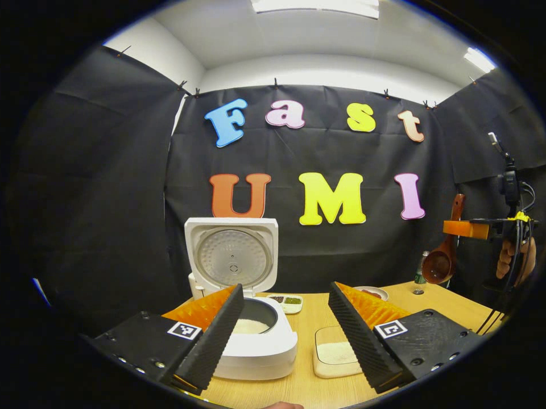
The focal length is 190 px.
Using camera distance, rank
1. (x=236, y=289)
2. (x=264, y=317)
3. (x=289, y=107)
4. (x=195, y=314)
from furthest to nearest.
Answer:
(x=289, y=107) > (x=264, y=317) > (x=236, y=289) > (x=195, y=314)

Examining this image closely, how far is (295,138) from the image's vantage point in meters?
0.885

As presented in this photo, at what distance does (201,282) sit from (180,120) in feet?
3.370

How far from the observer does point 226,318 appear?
94mm

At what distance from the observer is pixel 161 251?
788 mm

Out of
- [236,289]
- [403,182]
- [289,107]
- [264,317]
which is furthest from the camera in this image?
[289,107]

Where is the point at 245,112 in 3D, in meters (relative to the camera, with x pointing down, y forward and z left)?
(-0.595, 0.914, 0.170)

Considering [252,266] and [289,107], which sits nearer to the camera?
[252,266]

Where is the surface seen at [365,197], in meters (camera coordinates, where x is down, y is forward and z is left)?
(-0.038, 0.818, -0.460)

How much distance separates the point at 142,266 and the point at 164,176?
1.752 feet

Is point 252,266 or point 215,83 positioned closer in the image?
point 252,266

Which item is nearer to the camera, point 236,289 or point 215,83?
point 236,289

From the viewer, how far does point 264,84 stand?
3.129 feet

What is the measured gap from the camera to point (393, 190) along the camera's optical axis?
78.6cm

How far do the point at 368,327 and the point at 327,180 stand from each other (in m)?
0.844

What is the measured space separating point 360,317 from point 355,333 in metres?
0.012

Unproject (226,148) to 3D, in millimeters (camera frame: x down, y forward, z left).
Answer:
(-335, 903, 250)

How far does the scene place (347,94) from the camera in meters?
0.862

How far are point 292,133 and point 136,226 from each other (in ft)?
3.098

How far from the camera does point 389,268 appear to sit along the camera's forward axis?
2.456 ft

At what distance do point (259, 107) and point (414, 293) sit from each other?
4.334 feet

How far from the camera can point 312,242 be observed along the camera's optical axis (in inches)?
32.60

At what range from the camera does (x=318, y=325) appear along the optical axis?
450mm
